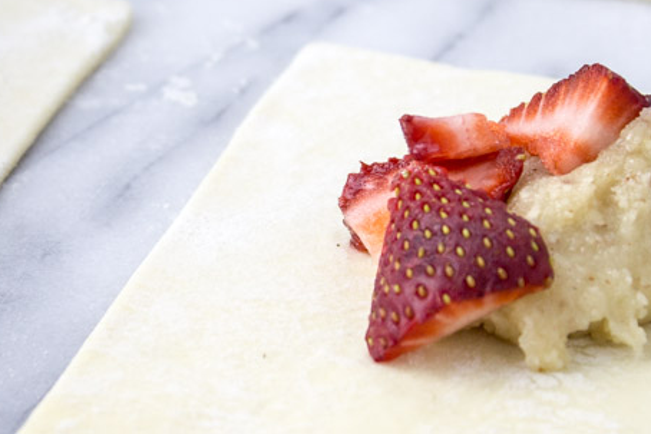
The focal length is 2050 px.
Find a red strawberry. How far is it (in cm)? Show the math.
Location: (448, 264)
Edges: (366, 334), (508, 212)
Size in the image = sqrt((508 - 366)^2 + (334 - 212)^2) = 187 px
Actual size: about 2.6 cm
Distance = focal length * actual size / size in the image = 2050 * 2.6 / 187 = 28.5 cm
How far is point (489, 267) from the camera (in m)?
0.286
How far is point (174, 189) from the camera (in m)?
0.352
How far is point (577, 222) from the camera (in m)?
0.302
